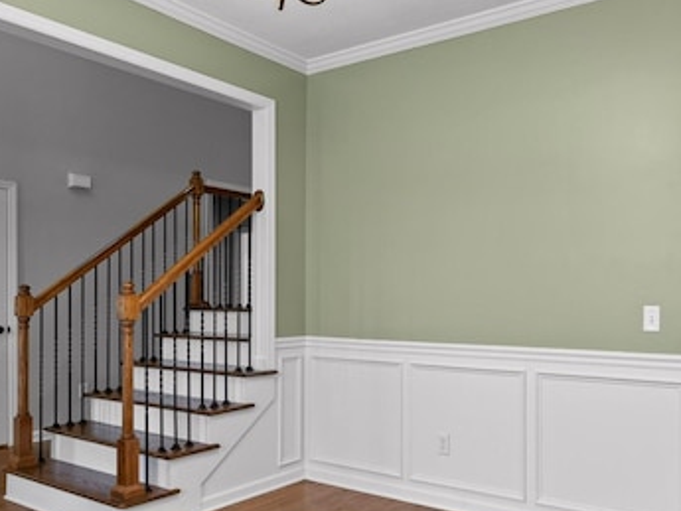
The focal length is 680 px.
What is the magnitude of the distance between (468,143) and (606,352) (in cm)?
135

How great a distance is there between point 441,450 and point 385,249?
1.21m

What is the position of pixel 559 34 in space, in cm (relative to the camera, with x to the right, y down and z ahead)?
(111, -111, 338)

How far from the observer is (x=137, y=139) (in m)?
6.33

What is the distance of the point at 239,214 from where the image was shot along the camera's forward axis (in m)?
3.99

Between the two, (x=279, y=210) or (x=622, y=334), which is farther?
(x=279, y=210)

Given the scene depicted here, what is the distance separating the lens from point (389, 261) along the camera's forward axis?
4007 mm

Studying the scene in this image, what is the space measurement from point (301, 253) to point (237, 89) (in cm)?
105

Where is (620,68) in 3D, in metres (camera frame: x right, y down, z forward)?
(1.34, -0.89, 3.16)

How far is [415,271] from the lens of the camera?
3886 millimetres

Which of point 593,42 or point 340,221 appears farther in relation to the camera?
point 340,221

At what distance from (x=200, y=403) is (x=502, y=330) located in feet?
5.82

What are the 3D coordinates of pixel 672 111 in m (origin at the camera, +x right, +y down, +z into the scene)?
(1.52, -0.66, 2.99)

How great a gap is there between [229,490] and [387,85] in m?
2.50

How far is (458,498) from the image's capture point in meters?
3.57

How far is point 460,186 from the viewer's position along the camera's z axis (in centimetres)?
371

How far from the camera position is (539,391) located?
3312 millimetres

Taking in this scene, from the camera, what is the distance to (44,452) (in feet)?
16.2

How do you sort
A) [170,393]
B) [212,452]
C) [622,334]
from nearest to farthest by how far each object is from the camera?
[622,334], [212,452], [170,393]

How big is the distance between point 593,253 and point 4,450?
4.48 meters

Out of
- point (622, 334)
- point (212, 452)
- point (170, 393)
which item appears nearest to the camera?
point (622, 334)

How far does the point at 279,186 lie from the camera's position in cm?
421
